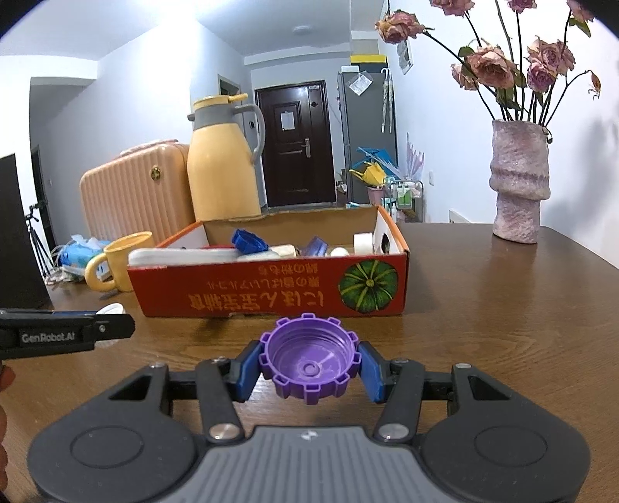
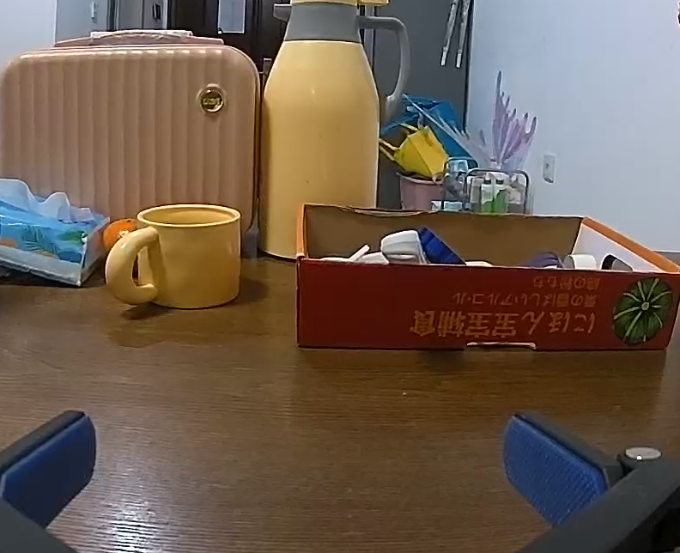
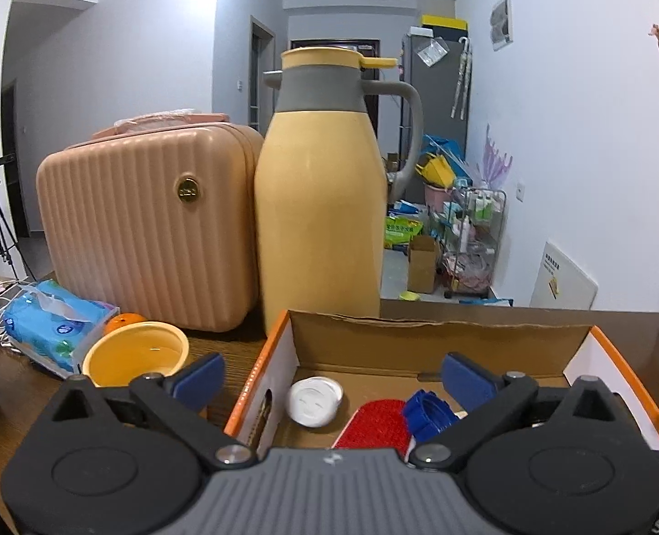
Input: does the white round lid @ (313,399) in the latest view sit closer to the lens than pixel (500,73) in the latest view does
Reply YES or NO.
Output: YES
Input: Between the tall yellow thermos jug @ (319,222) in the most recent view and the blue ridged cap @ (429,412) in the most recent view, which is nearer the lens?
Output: The blue ridged cap
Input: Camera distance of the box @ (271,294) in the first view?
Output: Approx. 30cm
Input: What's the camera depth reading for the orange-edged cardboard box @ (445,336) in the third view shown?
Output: Approx. 31cm
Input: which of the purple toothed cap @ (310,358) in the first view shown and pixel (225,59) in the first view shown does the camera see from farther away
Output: Pixel (225,59) in the first view shown
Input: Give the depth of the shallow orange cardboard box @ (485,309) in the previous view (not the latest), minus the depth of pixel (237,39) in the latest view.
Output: -196cm
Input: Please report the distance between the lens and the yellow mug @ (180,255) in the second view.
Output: Approx. 54cm
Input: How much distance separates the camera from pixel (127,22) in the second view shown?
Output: Approx. 390cm
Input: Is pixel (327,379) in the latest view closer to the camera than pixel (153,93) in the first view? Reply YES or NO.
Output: YES
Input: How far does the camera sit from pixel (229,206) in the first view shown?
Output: Approx. 53cm
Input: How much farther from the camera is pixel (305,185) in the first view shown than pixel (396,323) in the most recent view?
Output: 431cm
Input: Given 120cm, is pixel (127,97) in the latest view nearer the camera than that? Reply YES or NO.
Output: NO
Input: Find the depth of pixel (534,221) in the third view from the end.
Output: Approx. 43cm
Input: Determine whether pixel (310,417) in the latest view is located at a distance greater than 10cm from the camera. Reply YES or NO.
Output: YES
